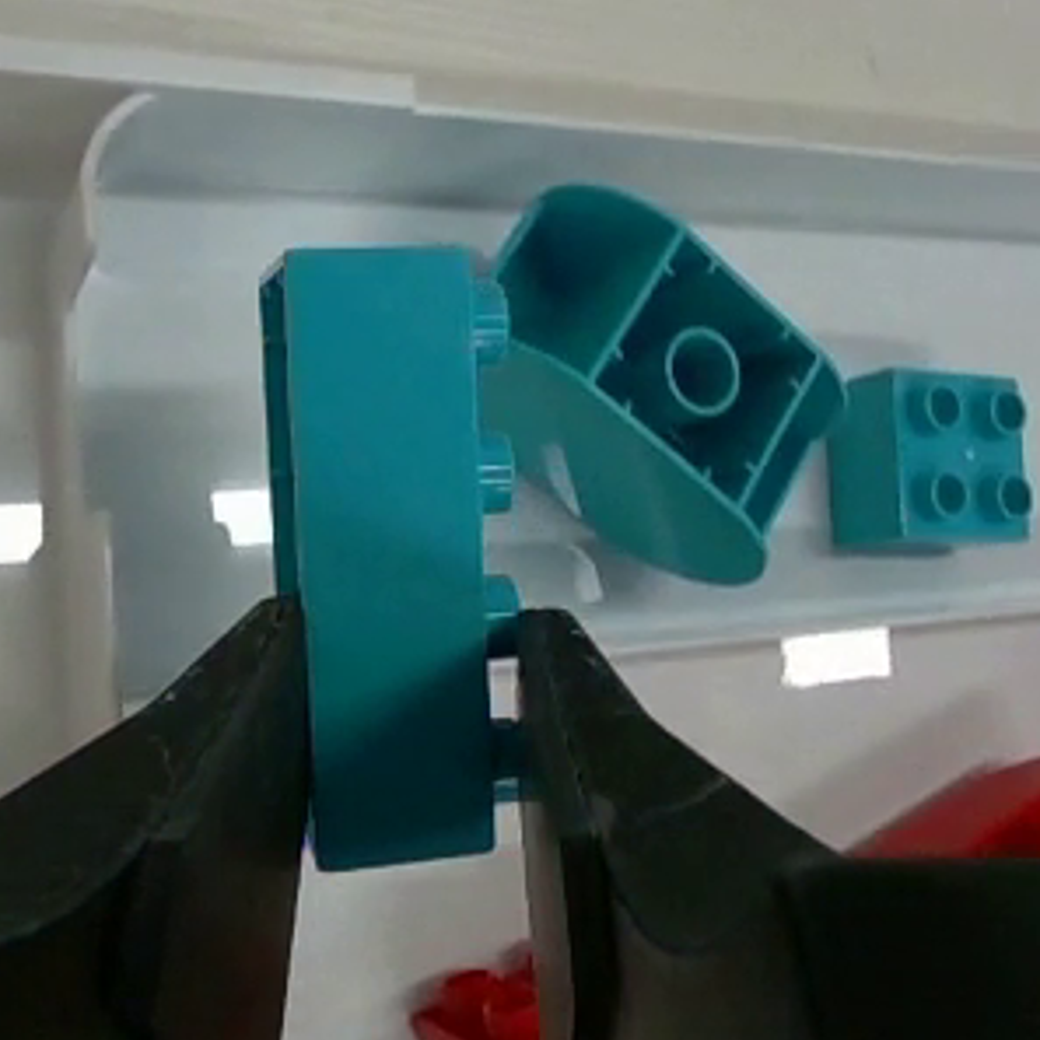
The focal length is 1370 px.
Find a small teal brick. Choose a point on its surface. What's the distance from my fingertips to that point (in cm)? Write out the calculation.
Where the fingertips would meet: at (437, 634), depth ≈ 14.9 cm
Small teal brick: at (922, 449), depth ≈ 24.6 cm
Ahead = object depth − fingertip depth = 24.6 − 14.9 = 9.7 cm
Right of the fingertips ≈ 8.3 cm
Down from the fingertips ≈ -2.3 cm
Distance = √(ahead² + right² + down²) = √(9.7² + 8.3² + (-2.3)²) = 13.0 cm
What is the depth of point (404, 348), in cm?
13.9
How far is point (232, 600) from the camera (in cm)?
21.0
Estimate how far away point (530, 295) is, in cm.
20.7
